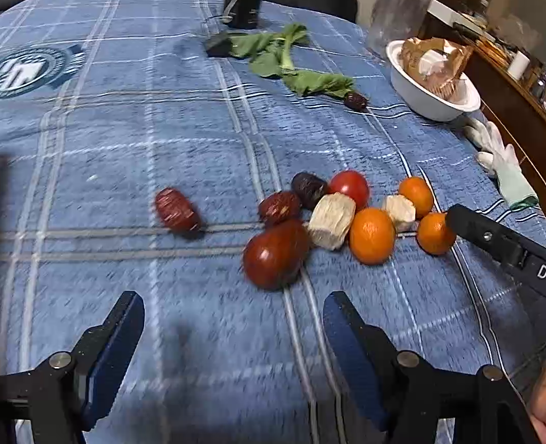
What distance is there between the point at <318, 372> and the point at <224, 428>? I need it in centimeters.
approximately 5.7 centimetres

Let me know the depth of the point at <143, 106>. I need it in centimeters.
approximately 23.9 centimetres

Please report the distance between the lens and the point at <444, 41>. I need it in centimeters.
approximately 31.4 centimetres

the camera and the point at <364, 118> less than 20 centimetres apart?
no

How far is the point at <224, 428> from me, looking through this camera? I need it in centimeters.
approximately 12.4 centimetres

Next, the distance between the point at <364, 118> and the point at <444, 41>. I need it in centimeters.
approximately 17.5 centimetres

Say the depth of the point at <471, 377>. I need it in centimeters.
approximately 7.0 centimetres

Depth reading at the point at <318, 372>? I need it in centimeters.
approximately 15.3 centimetres

